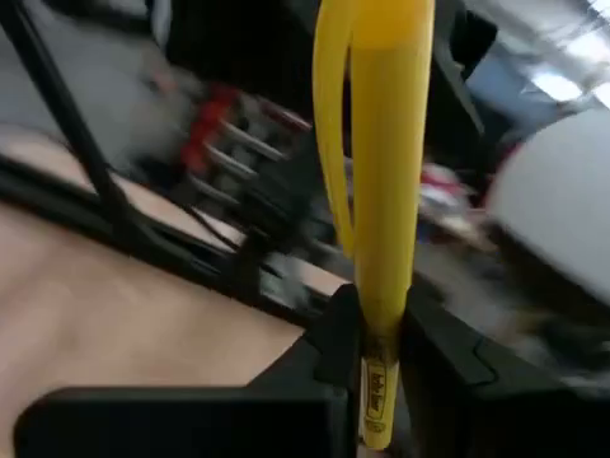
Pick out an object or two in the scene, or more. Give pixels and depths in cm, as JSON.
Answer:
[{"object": "yellow pen", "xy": [374, 152], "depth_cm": 6.3}]

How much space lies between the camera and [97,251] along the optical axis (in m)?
0.471

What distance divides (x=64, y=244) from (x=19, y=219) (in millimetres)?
52

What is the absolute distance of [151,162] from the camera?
264.1 cm

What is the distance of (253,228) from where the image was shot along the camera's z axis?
49.4 centimetres

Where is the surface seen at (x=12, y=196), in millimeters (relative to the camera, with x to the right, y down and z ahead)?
(-315, -35, 462)

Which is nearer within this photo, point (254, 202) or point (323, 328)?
point (323, 328)

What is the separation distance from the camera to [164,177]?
2.551 meters

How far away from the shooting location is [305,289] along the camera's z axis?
0.588 m

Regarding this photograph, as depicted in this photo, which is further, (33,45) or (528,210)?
(33,45)

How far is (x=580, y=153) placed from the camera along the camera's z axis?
322mm

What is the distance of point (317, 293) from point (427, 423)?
530 millimetres

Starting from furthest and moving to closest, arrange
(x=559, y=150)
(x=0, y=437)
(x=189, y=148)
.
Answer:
(x=189, y=148) → (x=559, y=150) → (x=0, y=437)

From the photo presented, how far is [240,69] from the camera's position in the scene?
0.145m

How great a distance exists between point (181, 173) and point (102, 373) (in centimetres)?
229.0

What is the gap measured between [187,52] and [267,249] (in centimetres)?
36.9

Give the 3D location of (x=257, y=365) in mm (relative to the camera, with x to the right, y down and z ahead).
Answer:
(-50, 145, 438)

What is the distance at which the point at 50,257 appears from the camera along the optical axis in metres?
0.426
